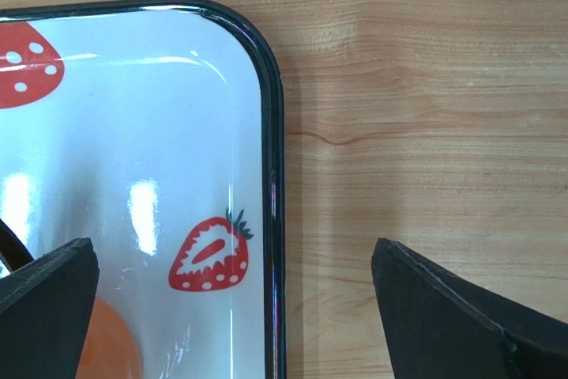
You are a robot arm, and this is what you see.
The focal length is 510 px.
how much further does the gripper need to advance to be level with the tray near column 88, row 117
9.0 cm
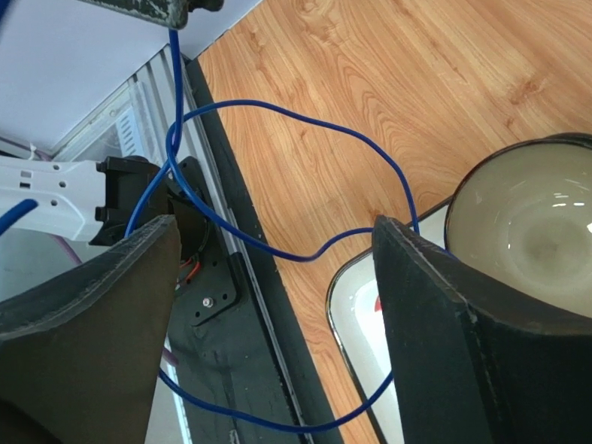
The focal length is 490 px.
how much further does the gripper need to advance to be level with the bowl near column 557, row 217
12.0 cm
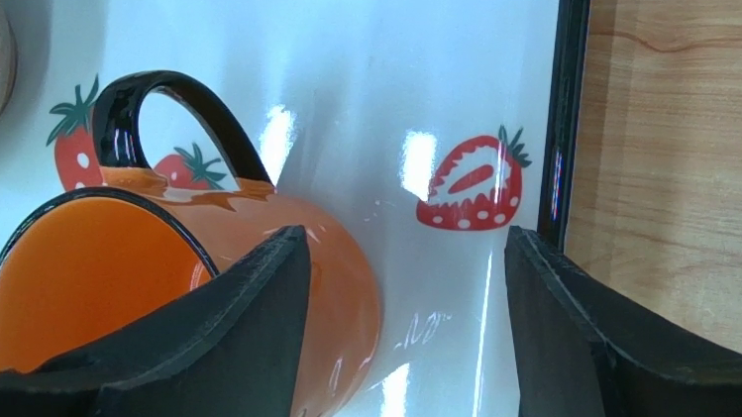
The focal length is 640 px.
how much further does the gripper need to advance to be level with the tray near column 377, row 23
10.0 cm
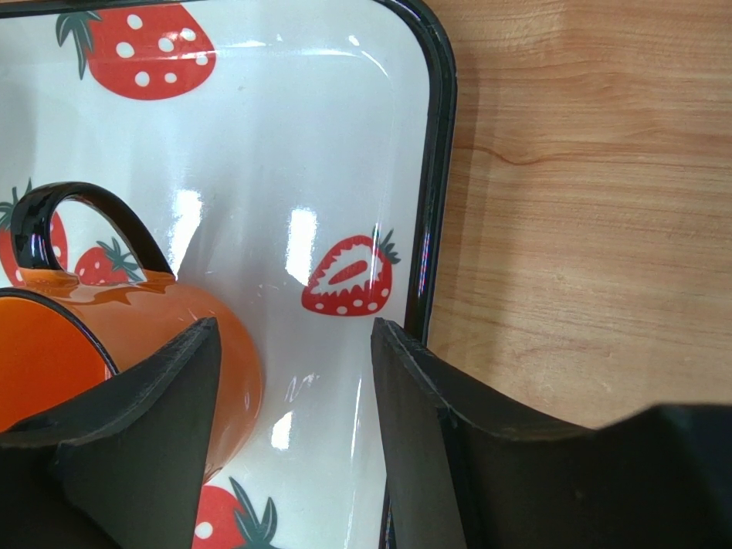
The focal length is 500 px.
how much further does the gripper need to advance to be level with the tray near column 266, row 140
8.9 cm
